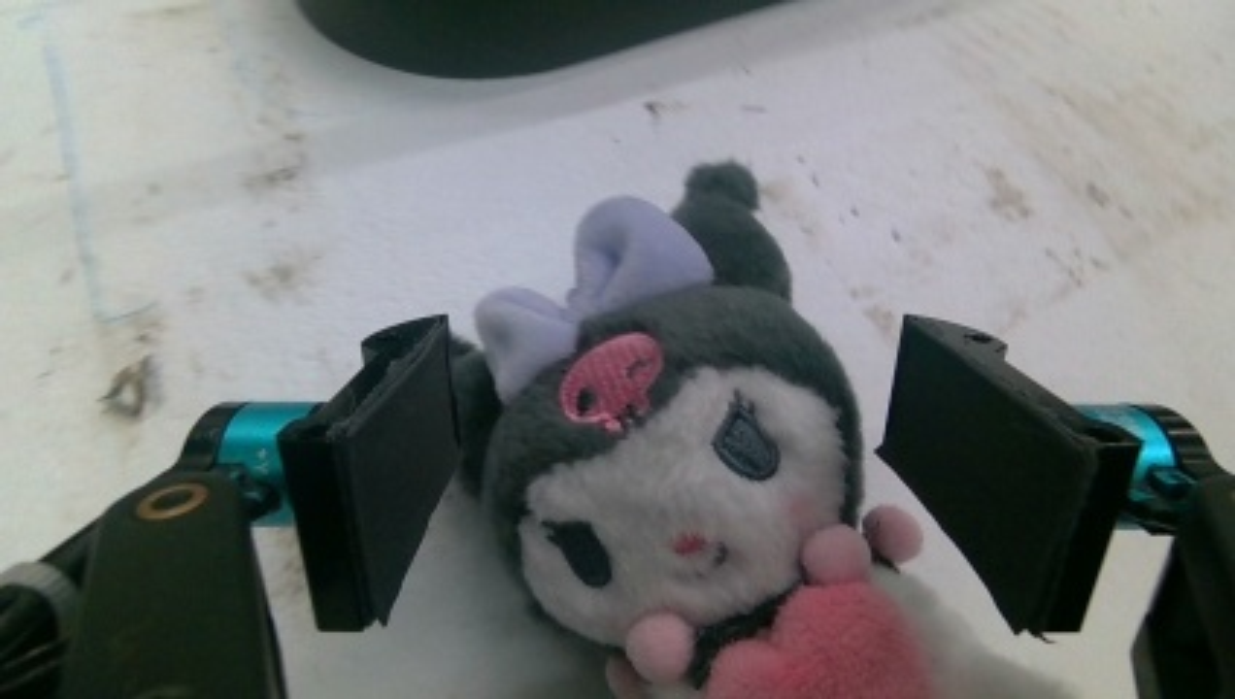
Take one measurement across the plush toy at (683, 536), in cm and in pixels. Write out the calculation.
Actual span: about 5.2 cm
Edges: (551, 616), (858, 432)
Apparent span = sqrt((858 - 551)^2 + (616 - 432)^2) = 358 px
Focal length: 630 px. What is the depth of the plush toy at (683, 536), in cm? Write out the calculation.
Depth = focal length * actual span / apparent span = 630 * 5.2 / 358 = 9.2 cm
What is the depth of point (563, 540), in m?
0.089
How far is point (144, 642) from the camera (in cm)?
4.6
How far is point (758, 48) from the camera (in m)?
0.232
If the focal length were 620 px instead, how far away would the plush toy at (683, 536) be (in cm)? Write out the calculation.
Depth = focal length * actual span / apparent span = 620 * 5.2 / 358 = 9.0 cm
